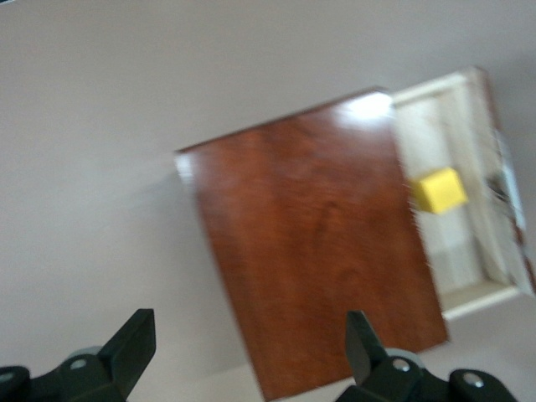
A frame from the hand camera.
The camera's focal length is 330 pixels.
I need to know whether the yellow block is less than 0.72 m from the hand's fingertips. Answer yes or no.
Yes.
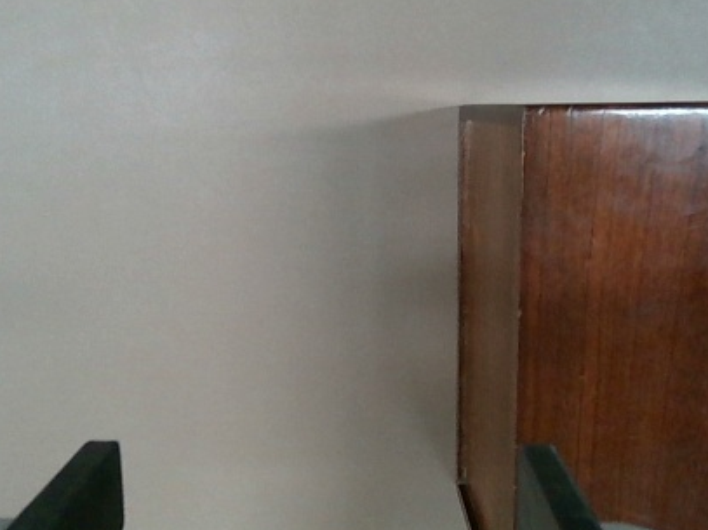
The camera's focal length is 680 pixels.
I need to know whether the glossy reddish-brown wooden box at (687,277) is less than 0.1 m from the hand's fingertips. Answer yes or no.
No.
